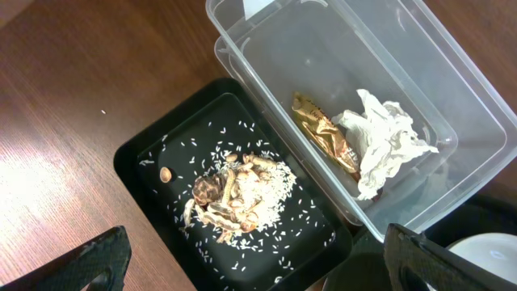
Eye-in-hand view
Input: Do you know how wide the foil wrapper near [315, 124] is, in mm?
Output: Approx. 32 millimeters.
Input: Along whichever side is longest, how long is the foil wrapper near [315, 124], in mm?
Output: Approx. 115 millimeters.
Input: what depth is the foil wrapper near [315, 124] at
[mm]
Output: Approx. 335 millimeters.
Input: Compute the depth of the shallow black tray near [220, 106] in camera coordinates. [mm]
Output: Approx. 363 millimeters.
